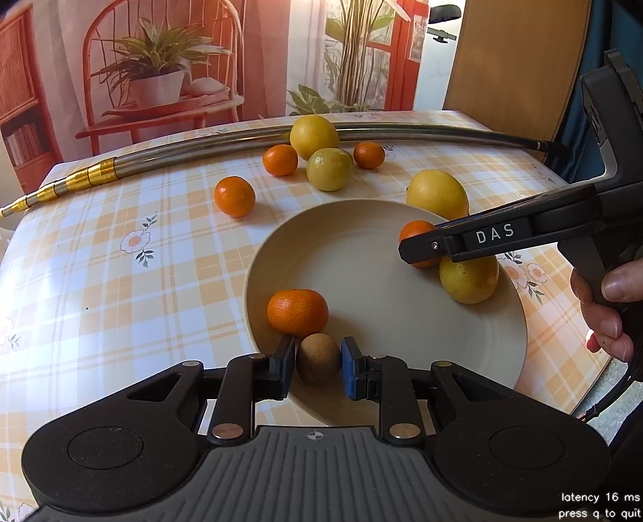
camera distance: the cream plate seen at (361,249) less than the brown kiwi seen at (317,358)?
No

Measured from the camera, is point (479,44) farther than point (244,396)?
Yes

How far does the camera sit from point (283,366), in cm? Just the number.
10.8

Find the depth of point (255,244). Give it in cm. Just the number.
24.8

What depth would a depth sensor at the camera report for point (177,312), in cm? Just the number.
19.7

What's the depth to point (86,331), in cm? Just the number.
17.5

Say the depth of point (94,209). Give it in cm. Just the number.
27.2

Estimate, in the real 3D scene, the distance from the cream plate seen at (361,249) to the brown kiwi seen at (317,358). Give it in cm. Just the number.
12.7

